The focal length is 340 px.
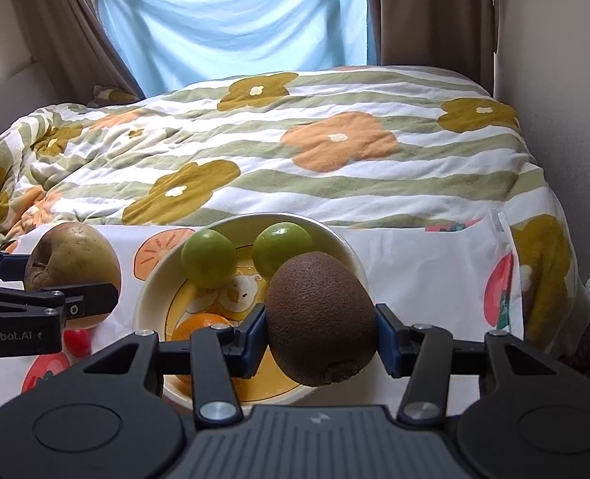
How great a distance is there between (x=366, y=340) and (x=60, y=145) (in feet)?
4.692

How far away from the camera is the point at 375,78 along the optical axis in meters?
1.036

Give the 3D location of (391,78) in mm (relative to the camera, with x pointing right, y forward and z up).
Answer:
(312, 1022, 532)

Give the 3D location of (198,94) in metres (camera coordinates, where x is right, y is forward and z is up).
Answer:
(-0.376, 1.212, 0.549)

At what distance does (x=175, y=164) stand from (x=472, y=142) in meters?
0.773

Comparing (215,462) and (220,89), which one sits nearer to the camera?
(215,462)

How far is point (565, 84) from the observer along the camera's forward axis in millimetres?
638

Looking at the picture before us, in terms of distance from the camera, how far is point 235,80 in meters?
1.220

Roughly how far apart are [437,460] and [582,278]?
3.100 feet

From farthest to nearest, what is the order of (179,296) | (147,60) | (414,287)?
(147,60), (179,296), (414,287)

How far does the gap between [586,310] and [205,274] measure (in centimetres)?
65.7

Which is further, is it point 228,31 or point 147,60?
point 147,60

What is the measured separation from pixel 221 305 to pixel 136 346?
226mm

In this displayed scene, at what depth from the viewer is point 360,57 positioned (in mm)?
1399

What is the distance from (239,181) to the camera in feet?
2.480

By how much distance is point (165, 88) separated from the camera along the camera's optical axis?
62.72 inches

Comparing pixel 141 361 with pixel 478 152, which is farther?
pixel 478 152

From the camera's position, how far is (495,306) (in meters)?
0.242

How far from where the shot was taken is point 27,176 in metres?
0.949

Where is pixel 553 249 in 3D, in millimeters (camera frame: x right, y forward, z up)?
(428, 459, -20)

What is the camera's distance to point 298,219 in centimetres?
32.9

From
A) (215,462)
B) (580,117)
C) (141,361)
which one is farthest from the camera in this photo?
(580,117)

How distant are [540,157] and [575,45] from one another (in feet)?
1.310
